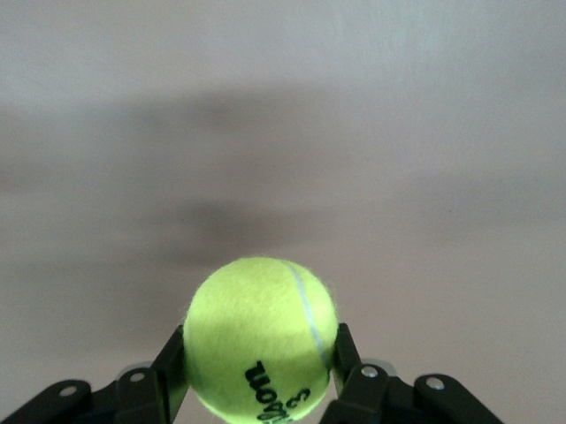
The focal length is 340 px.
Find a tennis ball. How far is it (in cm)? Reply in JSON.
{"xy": [260, 327], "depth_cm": 12.3}
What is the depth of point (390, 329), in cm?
35.0
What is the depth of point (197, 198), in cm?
30.0
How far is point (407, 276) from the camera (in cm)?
32.4
